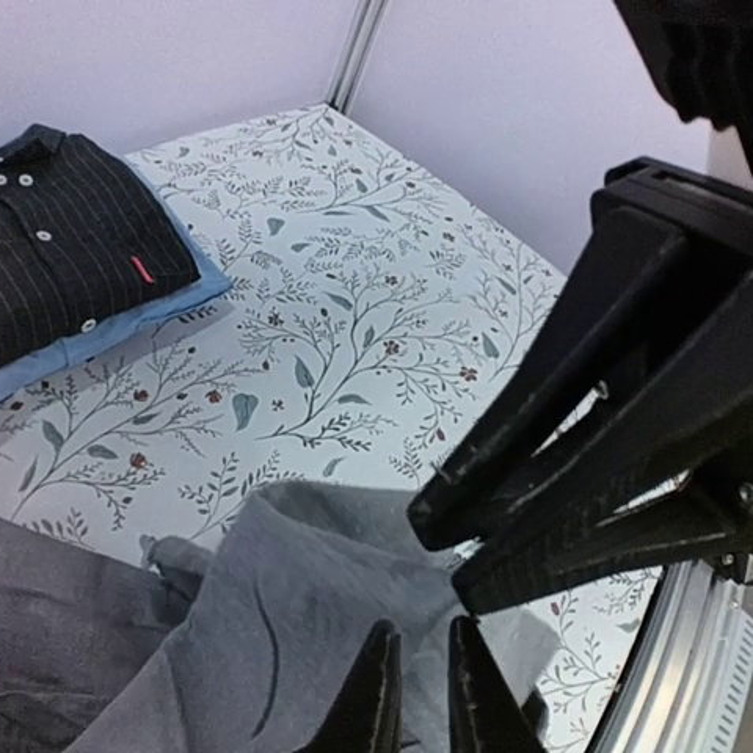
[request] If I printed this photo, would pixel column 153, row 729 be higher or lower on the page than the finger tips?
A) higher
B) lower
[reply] B) lower
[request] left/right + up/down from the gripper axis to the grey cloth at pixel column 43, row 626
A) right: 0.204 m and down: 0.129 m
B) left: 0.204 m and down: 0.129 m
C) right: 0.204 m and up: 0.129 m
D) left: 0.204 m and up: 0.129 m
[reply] B) left: 0.204 m and down: 0.129 m
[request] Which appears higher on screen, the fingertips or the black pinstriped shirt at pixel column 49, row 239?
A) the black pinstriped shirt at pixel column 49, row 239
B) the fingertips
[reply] A) the black pinstriped shirt at pixel column 49, row 239
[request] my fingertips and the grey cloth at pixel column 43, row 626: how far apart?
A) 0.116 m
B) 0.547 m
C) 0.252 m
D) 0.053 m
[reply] C) 0.252 m
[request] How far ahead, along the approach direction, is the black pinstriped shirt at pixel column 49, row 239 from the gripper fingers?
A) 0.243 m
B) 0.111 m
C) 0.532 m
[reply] A) 0.243 m
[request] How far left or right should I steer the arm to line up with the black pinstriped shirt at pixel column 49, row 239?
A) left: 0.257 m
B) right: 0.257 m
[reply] A) left: 0.257 m
